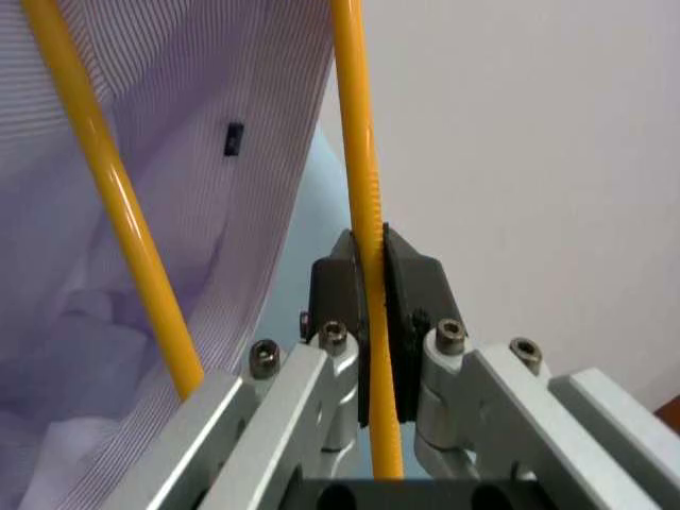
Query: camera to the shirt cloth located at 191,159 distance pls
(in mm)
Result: 166mm
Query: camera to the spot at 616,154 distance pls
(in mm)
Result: 490mm
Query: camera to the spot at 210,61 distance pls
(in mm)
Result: 151mm
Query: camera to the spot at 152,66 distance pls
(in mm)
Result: 148mm
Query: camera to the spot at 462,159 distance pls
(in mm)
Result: 534mm
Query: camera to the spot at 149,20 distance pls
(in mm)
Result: 138mm
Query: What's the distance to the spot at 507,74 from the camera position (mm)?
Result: 507mm
